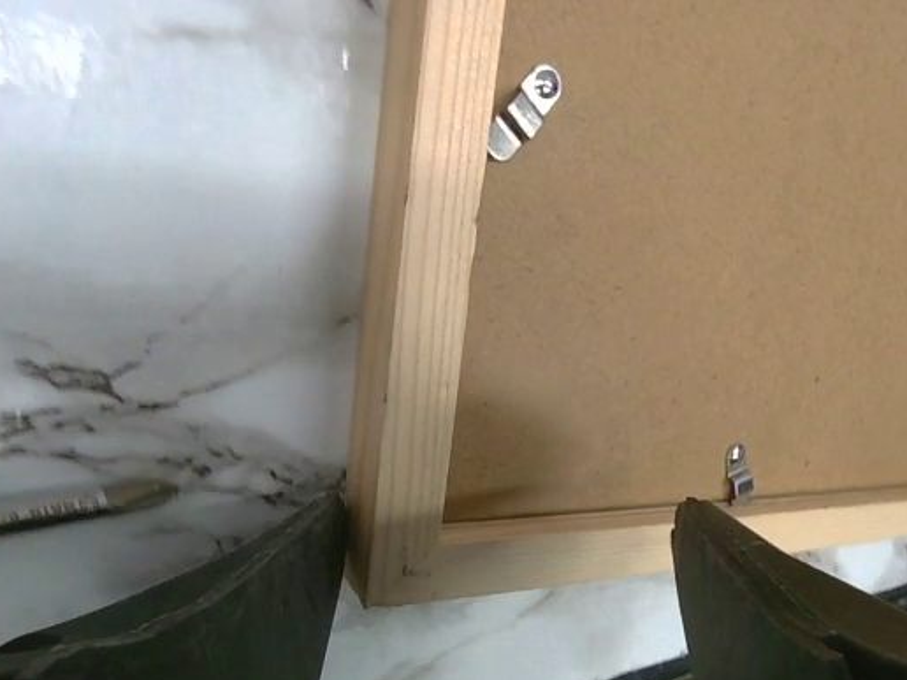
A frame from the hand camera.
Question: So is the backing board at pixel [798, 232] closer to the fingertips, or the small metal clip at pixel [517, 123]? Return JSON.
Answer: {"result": "small metal clip"}

